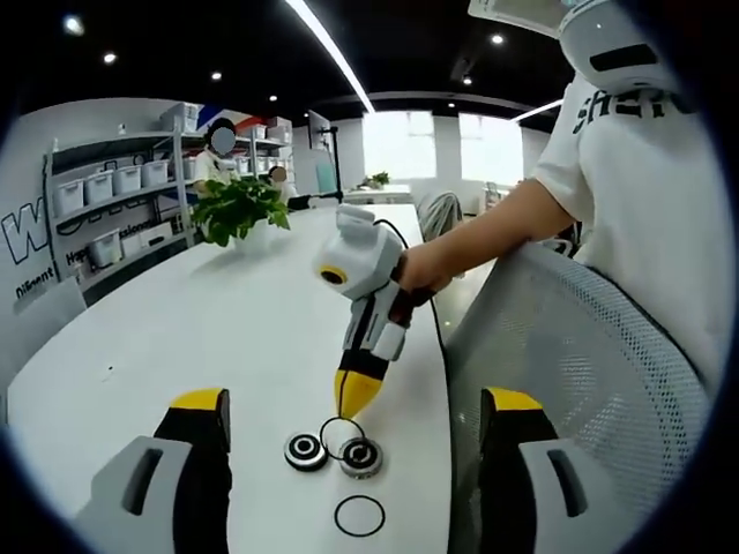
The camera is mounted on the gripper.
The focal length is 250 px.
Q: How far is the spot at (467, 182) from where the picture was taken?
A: 16.9 feet
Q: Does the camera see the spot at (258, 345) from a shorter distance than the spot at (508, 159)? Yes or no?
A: Yes
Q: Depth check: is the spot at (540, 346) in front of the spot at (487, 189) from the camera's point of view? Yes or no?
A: Yes
